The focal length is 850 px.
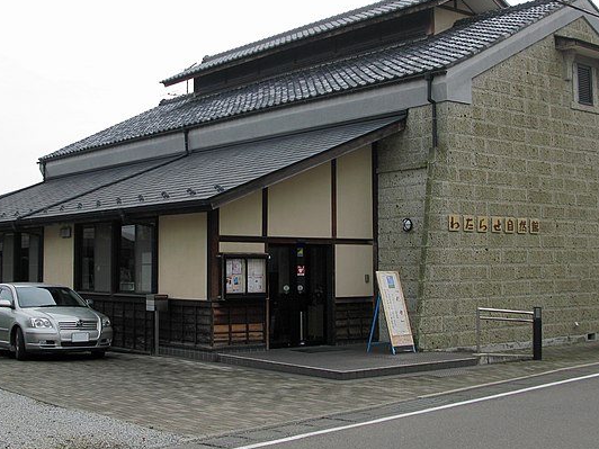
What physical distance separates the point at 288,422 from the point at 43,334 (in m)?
7.56

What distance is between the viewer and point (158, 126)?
26711mm

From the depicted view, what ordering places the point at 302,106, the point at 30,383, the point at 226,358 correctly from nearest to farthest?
the point at 30,383 < the point at 226,358 < the point at 302,106

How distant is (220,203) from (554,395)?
21.8 feet

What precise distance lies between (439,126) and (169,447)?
10.3 meters

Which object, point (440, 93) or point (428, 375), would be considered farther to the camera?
point (440, 93)

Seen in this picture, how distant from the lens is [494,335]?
17974 millimetres

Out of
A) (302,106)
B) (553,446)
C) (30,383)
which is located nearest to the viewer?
(553,446)

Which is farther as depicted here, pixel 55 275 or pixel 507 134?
pixel 55 275

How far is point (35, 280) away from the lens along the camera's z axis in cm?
2331

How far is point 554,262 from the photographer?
64.1ft

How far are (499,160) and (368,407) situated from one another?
345 inches

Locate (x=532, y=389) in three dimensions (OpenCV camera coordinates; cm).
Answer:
(342, 243, 1264)

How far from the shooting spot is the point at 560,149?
20.1m

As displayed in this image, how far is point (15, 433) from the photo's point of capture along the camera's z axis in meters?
9.57

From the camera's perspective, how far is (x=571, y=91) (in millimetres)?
20423

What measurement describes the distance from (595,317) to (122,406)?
1309 centimetres

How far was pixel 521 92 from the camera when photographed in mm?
19031

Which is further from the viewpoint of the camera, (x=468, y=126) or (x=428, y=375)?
(x=468, y=126)

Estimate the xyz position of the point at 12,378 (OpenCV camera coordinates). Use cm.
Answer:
(-464, 249, 1399)

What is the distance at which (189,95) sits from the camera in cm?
3144

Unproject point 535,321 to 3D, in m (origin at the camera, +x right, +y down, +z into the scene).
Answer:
(4.49, 1.84, 16.28)

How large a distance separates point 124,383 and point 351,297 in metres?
6.07
